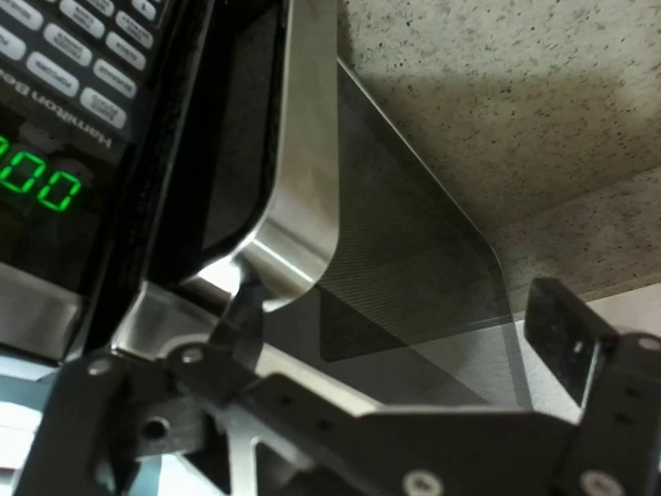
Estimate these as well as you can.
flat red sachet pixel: Not in frame
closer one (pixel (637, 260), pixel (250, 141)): Pixel (250, 141)
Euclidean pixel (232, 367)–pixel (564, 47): 35.6 centimetres
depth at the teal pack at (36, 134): Not in the image
